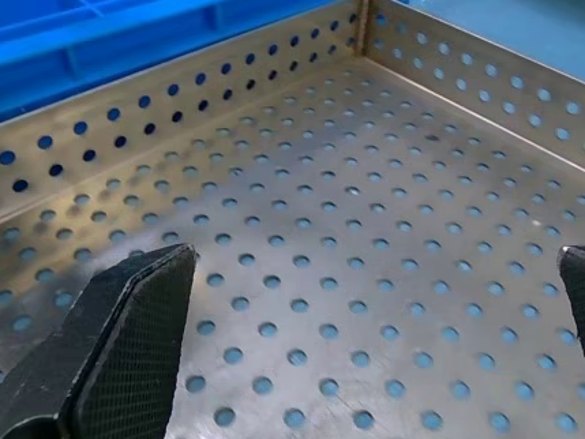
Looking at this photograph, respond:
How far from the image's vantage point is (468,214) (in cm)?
23.7

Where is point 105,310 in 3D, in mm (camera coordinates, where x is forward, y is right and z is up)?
(72, -24, -12)

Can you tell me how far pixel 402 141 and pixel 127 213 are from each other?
13.9 cm

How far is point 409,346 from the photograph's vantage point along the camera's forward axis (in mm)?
189

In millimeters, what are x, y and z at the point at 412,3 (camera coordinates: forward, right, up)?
(387, 88, 158)

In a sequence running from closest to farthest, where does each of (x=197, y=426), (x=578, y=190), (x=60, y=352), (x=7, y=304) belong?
1. (x=60, y=352)
2. (x=197, y=426)
3. (x=7, y=304)
4. (x=578, y=190)

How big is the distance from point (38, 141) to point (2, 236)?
0.042 metres

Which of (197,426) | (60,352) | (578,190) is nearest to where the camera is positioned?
(60,352)

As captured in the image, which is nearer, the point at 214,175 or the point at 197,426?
the point at 197,426

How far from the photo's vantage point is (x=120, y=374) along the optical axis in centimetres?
6.9

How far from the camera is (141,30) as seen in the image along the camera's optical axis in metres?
0.237

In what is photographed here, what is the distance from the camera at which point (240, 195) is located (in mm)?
243

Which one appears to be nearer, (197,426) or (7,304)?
(197,426)

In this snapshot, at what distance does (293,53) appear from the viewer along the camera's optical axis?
29.4cm

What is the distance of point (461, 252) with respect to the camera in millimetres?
221

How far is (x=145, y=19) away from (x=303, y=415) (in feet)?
0.561

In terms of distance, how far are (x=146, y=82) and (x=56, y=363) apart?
0.641 ft

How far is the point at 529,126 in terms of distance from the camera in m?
0.273

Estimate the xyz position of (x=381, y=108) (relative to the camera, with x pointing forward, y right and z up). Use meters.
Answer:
(0.294, 0.049, 0.061)

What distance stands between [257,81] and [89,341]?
0.238 meters

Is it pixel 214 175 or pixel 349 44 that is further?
pixel 349 44

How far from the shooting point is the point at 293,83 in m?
0.308

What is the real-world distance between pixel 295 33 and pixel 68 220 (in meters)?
0.149
